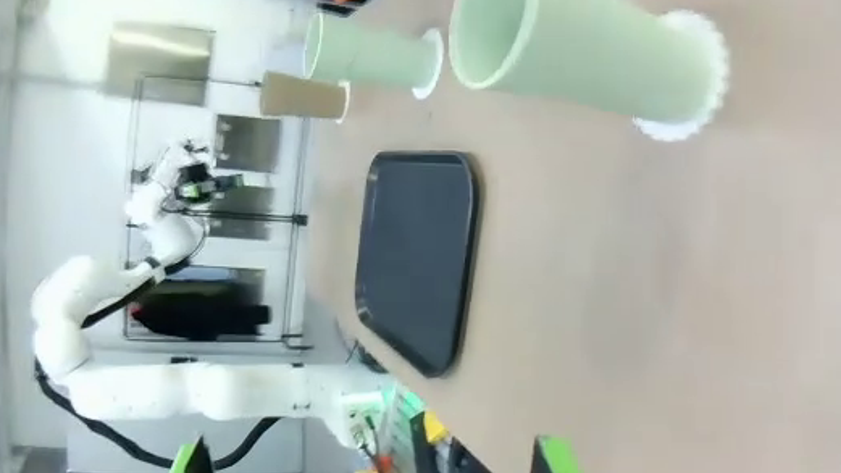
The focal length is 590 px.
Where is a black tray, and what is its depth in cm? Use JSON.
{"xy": [417, 242], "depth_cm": 75.0}
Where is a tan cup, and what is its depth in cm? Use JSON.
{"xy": [288, 97], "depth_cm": 103.7}
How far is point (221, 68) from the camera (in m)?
4.047
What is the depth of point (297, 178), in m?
4.266
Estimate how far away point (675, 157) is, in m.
0.357
